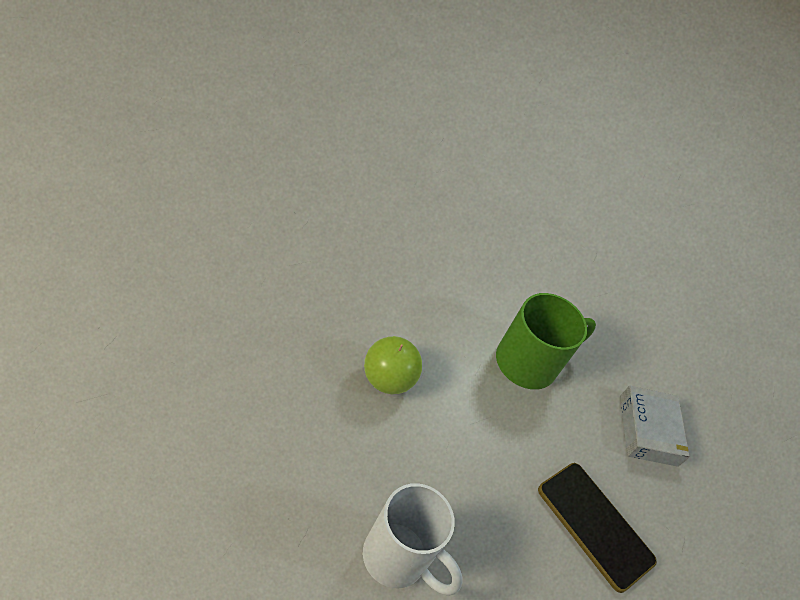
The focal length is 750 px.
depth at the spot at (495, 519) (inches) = 33.0
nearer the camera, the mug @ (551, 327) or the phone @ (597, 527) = phone
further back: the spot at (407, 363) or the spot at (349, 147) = spot at (349, 147)
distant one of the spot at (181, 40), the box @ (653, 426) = spot at (181, 40)
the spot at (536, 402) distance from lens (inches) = 37.5
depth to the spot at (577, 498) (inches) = 34.3
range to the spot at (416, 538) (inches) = 31.4
